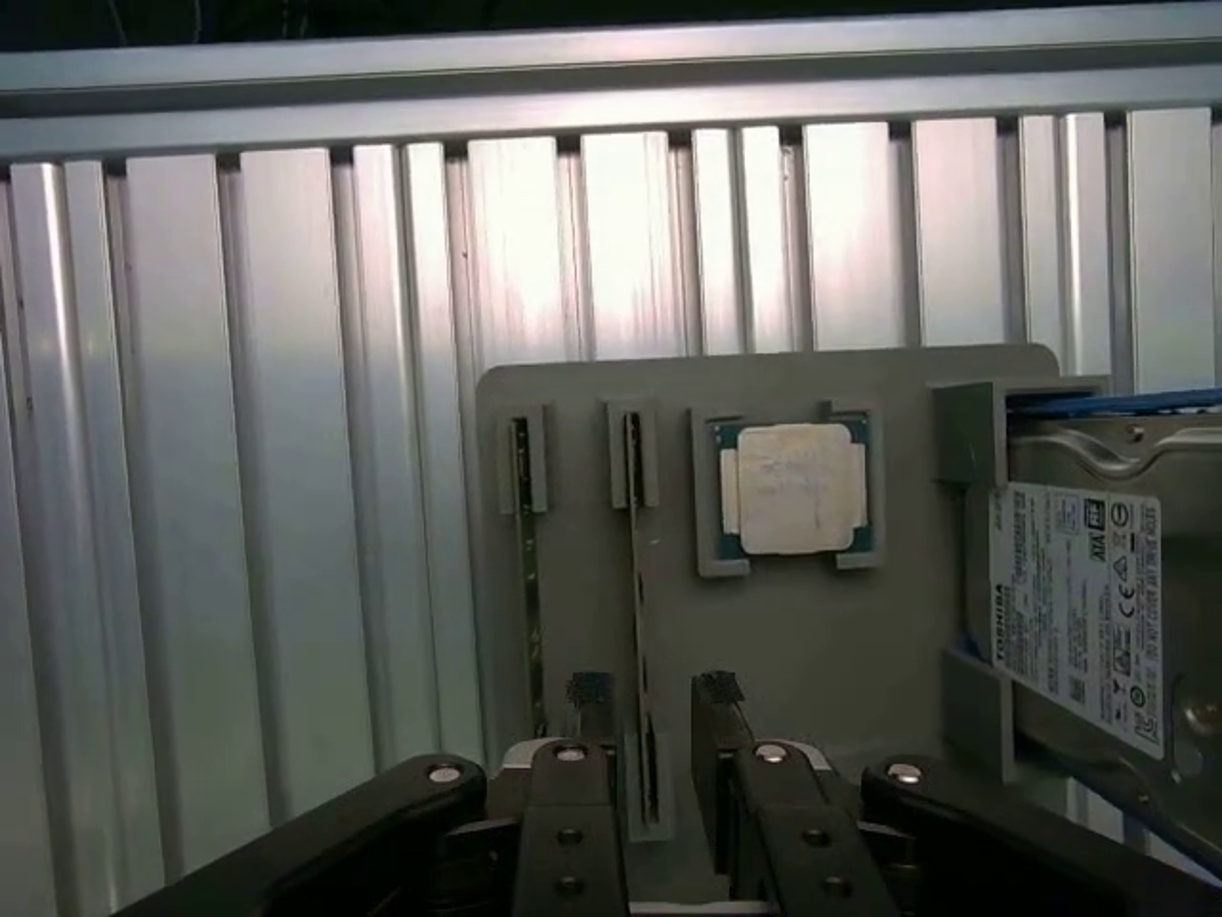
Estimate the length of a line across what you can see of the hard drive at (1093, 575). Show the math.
Real size ≈ 10.5 cm
Edges: (1093, 400), (1093, 788)
Size in pixels = 788 - 400 = 388 px
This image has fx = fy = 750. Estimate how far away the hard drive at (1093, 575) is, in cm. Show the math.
Depth = focal length × real size / size in pixels = 750 × 10.5 / 388 = 20.3 cm
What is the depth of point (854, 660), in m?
0.27
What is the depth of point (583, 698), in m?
0.14
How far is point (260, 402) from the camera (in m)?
0.27
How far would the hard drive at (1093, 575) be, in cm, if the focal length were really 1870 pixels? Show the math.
Depth = focal length × real size / size in pixels = 1870 × 10.5 / 388 = 50.6 cm
